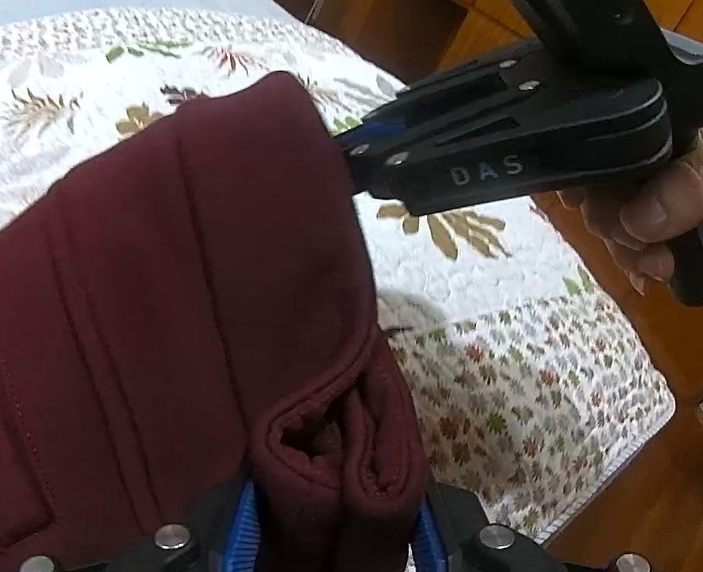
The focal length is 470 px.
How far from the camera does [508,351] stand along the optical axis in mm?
306

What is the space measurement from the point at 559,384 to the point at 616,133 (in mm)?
249

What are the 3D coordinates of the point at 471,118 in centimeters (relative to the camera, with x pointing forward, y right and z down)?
(14.4, 4.0, -5.6)

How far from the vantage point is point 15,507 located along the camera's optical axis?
0.425ft

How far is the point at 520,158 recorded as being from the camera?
124mm

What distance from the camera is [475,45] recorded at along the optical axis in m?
1.479

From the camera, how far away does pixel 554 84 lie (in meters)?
0.136

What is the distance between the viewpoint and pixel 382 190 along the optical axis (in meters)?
0.153

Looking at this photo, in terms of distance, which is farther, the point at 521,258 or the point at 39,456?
the point at 521,258

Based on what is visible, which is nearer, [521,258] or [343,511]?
[343,511]

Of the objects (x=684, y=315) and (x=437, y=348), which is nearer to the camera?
(x=437, y=348)

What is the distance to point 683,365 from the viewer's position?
3.685 ft

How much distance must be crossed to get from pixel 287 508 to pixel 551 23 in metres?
0.154

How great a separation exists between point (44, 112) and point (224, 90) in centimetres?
17.6

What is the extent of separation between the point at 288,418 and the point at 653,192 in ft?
0.494

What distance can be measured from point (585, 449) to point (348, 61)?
570 millimetres

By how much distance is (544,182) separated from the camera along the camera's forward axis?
125 millimetres

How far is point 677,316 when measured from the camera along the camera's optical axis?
1107 millimetres

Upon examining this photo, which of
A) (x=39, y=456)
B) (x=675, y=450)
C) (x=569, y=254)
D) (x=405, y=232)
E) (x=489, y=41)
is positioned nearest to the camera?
(x=39, y=456)

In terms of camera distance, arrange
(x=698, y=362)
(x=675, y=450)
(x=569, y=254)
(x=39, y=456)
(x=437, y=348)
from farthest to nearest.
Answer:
(x=675, y=450) → (x=698, y=362) → (x=569, y=254) → (x=437, y=348) → (x=39, y=456)

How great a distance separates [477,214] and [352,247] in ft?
1.020

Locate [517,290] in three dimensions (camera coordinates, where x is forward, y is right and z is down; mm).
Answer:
(357, 133, 2)

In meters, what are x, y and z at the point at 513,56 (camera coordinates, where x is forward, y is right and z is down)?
(0.175, 0.070, -0.100)
